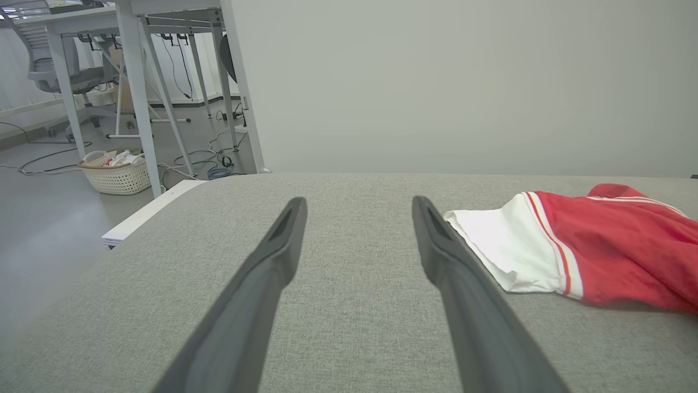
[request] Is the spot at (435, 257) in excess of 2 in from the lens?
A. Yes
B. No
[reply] A
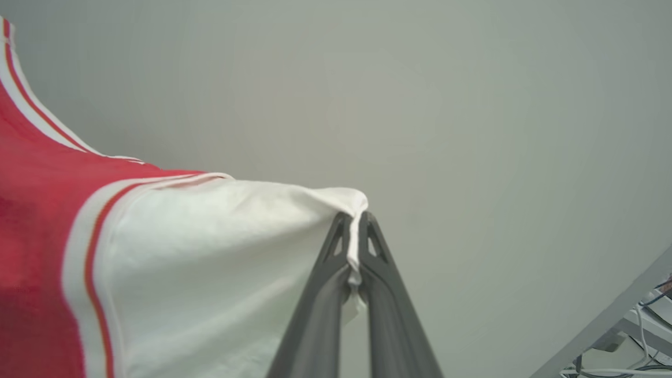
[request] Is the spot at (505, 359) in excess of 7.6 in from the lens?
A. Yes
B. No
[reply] A
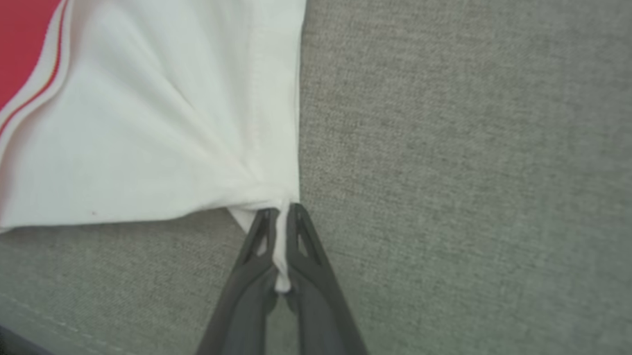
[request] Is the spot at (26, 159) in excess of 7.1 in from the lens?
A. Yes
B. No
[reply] B
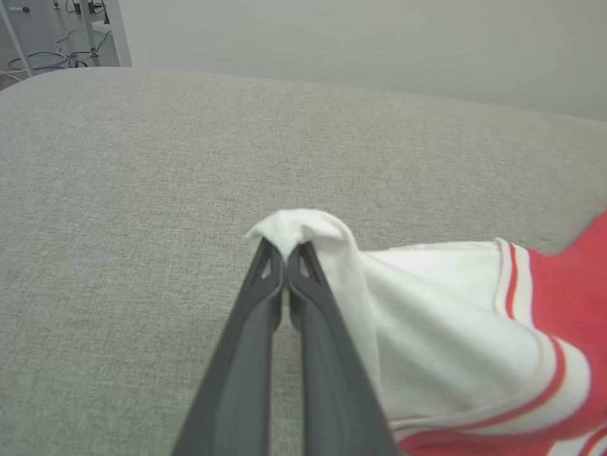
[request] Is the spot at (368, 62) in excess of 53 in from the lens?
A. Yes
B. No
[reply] B
